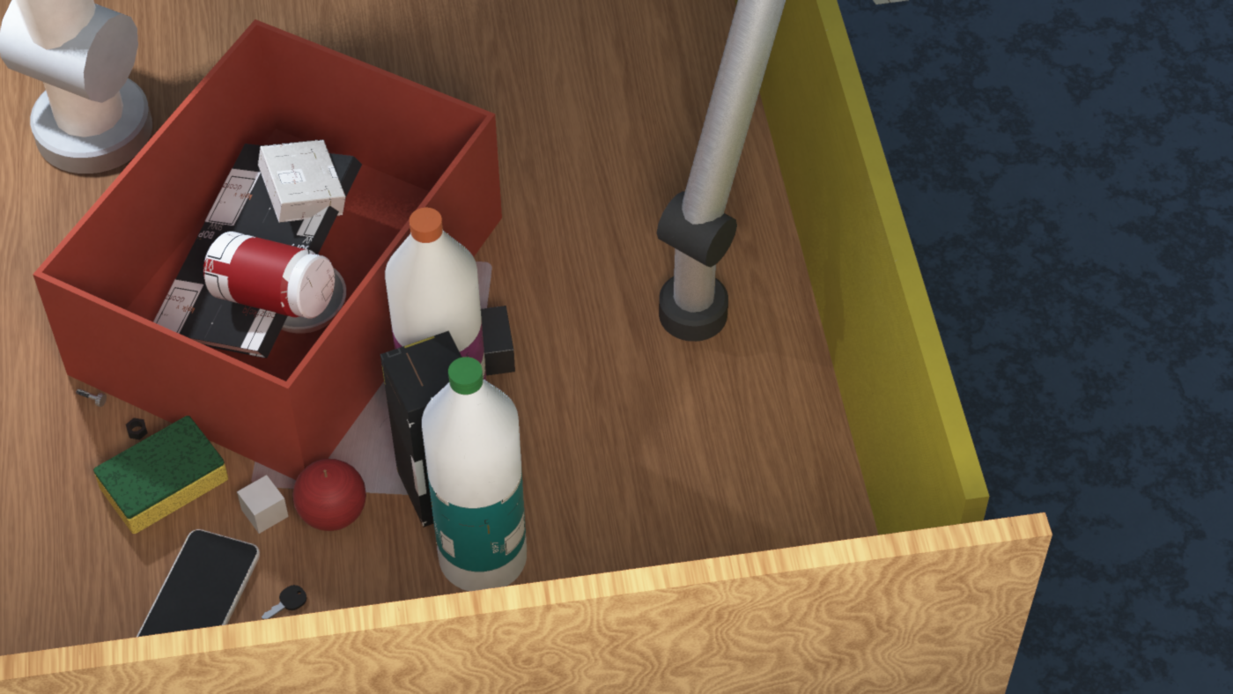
distance camera the sponge at (160, 474)
=> 2.21 m.
How much distance lies between point (49, 313) and the jar at (269, 275), point to point?
=> The distance is about 0.23 m.
How far into the scene is the bottle at (476, 480), counting from the camera?
=> I'd say 2.01 m.
Tell me how far into the scene point (767, 33) sits, measured from the camera.
=> Looks like 2.10 m.
Let me know the depth of the box at (300, 180).
=> 2.30 m.
